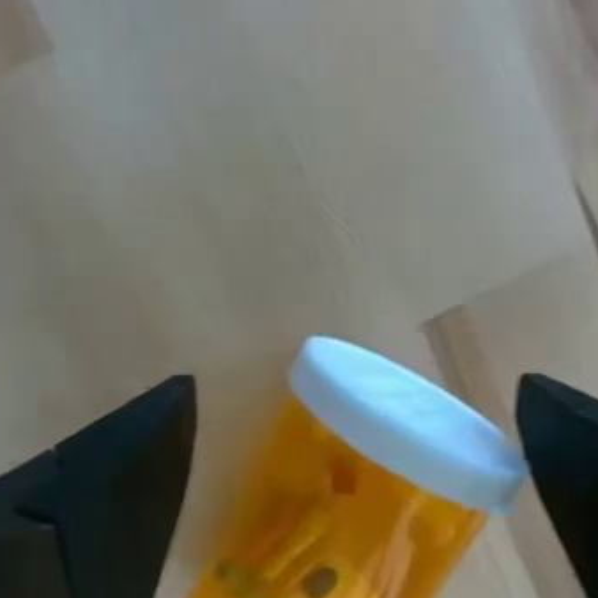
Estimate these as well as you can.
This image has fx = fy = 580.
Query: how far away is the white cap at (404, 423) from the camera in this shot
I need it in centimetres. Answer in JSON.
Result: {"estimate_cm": 9.3}
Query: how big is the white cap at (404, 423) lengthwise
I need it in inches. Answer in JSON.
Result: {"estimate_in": 1.7}
